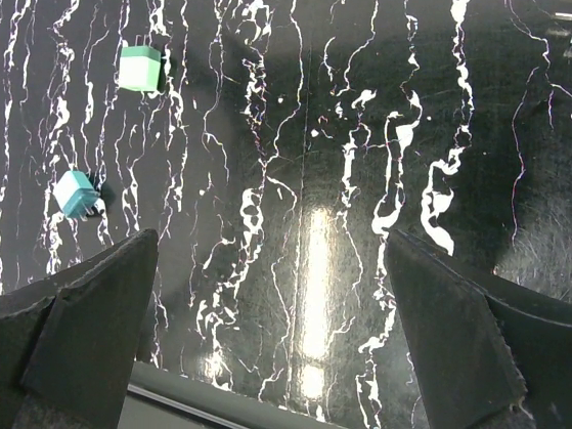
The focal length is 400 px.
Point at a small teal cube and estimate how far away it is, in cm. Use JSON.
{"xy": [74, 192], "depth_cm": 47.3}
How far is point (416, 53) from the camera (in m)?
0.33
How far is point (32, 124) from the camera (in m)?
0.56
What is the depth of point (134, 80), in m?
0.44
